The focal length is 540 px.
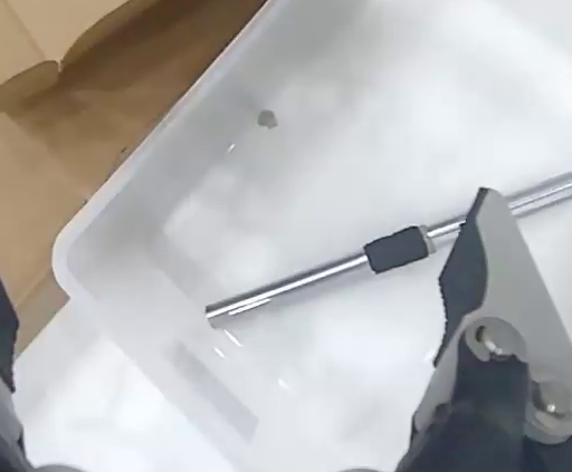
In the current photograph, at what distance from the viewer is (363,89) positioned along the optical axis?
1.112 feet

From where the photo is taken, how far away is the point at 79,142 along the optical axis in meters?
0.280

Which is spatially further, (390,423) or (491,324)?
(390,423)

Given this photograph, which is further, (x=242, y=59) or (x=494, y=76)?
(x=494, y=76)

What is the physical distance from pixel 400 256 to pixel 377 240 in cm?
1.5

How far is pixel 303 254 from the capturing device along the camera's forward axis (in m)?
0.343

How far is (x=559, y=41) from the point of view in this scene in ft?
1.084

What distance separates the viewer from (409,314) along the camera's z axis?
34.5 centimetres

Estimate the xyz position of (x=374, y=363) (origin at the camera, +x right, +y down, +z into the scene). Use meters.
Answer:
(0.052, 0.075, 0.346)

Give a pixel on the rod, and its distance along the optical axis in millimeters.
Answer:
(392, 253), 324 millimeters

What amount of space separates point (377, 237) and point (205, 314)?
4.55 inches

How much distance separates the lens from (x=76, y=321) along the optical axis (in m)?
0.351

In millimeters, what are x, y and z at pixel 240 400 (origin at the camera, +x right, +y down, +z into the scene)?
(-26, 92, 312)

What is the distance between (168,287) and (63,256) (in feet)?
0.331

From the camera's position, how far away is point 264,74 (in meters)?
0.306

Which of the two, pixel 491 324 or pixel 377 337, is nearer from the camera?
pixel 491 324

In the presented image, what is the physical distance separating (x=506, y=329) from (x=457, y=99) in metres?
0.268

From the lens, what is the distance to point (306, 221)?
0.343 m
